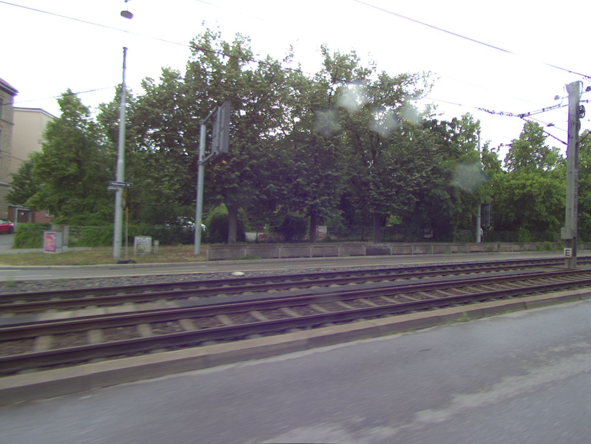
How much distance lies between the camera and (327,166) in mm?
25071

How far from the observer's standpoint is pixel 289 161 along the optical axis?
2284cm

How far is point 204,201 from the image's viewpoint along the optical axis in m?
22.8

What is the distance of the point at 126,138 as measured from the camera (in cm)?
2097

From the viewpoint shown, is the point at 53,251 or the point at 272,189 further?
the point at 272,189

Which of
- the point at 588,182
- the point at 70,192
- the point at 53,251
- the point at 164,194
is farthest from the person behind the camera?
the point at 588,182

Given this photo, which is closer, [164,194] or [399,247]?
[164,194]

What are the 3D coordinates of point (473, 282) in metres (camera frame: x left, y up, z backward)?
(-5.22, -1.72, -10.60)

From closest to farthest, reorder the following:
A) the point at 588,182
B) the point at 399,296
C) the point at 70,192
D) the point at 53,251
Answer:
the point at 399,296 < the point at 53,251 < the point at 70,192 < the point at 588,182

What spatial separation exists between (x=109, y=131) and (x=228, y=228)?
29.0 ft

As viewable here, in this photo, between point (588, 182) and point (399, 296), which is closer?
point (399, 296)

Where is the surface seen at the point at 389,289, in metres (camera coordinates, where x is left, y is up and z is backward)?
(-2.31, -1.59, -8.86)

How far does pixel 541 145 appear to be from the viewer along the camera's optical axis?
36.7 metres

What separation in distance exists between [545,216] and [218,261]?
34516mm

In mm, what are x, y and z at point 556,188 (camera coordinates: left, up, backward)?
(-26382, 3293, -36539)

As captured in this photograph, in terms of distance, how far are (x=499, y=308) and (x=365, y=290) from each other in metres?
2.77

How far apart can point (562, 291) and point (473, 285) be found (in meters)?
2.25

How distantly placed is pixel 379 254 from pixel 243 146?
440 inches

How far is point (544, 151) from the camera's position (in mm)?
37119

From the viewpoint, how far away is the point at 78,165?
1023 inches

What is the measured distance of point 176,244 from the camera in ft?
77.7

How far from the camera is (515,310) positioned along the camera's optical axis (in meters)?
6.96

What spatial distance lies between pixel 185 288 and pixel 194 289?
1351 mm
